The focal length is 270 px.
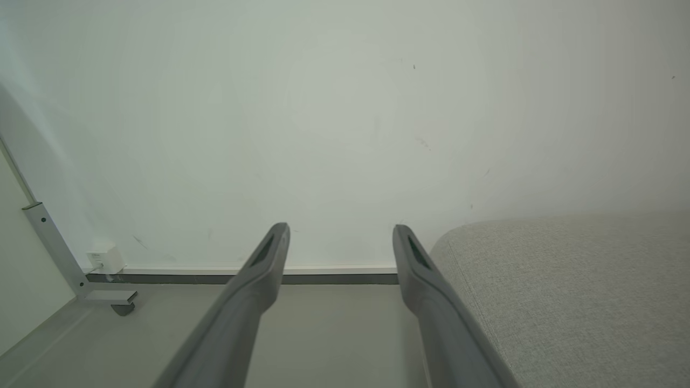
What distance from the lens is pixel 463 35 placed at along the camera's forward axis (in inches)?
20.38

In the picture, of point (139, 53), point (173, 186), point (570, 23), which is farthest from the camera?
point (173, 186)

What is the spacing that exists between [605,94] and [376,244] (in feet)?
2.043

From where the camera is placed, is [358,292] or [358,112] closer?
[358,112]

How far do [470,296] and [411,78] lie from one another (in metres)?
0.464

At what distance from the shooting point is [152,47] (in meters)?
0.590

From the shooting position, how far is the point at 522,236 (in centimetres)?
37.6

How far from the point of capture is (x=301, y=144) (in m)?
0.657

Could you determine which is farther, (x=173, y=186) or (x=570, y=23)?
(x=173, y=186)

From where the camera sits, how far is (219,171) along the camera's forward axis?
0.713 m

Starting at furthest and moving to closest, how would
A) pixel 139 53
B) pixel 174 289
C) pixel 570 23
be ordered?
pixel 174 289 > pixel 139 53 > pixel 570 23

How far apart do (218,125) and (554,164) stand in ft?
2.708

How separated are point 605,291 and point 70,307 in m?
1.214

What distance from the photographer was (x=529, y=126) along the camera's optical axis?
1.895 feet

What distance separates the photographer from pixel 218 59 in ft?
1.931

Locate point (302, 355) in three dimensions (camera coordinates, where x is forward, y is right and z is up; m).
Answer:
(0.634, -0.099, -0.343)

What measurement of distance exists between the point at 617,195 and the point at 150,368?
1241 millimetres

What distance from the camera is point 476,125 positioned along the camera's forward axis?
0.592m

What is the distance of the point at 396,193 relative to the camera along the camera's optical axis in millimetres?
686

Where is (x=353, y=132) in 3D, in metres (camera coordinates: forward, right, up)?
(0.629, 0.025, 0.198)

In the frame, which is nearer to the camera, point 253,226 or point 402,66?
point 402,66

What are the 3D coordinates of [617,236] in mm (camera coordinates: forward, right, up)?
(327, 359, -29)

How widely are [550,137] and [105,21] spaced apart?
1055 millimetres
